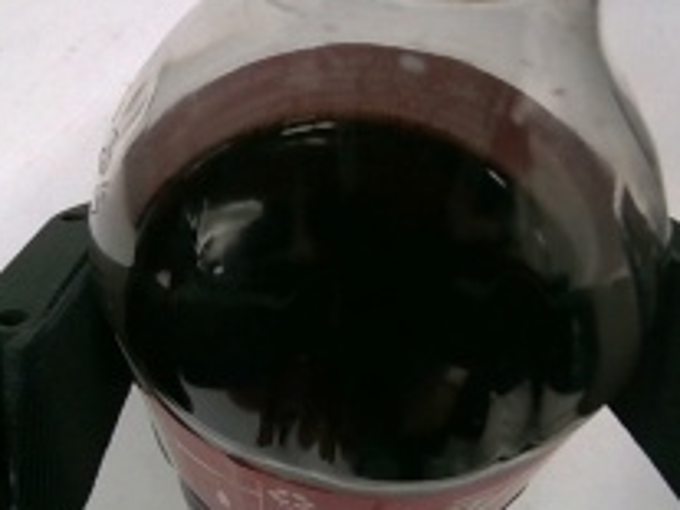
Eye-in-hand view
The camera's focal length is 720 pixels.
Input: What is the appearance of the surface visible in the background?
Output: The background surface is plain and pale, appearing white or light grey.
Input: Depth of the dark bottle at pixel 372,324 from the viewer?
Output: about 2.8in
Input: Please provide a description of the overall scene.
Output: A transparent bottle containing a very dark liquid fills most of the view, with part of a red label visible towards the bottom. Black gripper fingers are positioned on its left and right sides. The background is pale and plain.
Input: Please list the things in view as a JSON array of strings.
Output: ["transparent bottle", "dark liquid", "red label", "left black gripper finger", "right black gripper finger", "pale background surface"]
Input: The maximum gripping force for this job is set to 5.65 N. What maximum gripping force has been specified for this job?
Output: The maximum gripping force specified for this job is 5.65 N.
